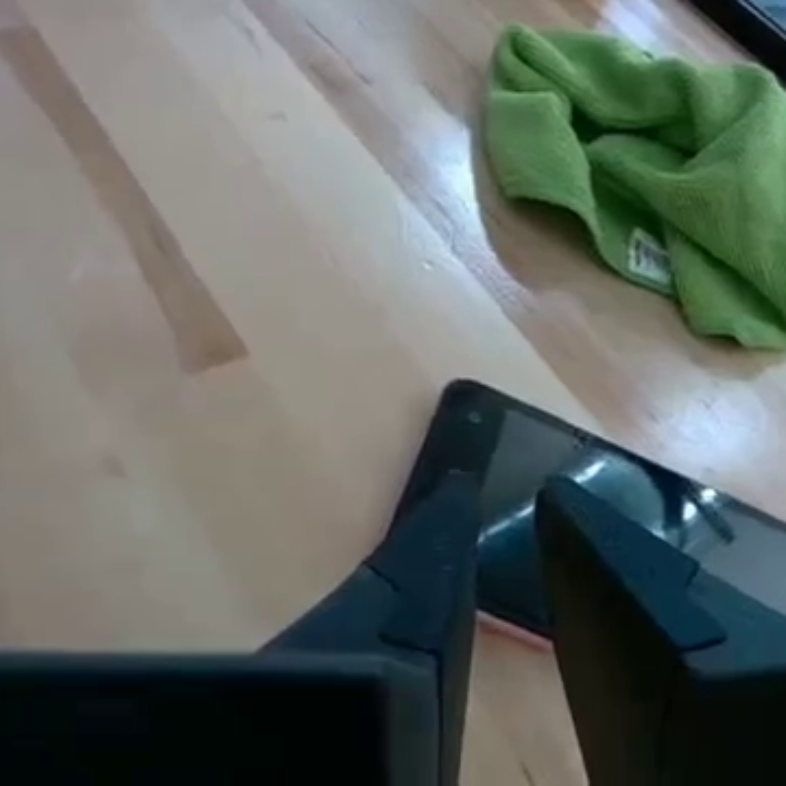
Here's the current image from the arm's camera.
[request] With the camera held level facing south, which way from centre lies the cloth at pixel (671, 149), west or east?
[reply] west
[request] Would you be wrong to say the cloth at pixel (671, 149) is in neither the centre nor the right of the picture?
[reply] yes
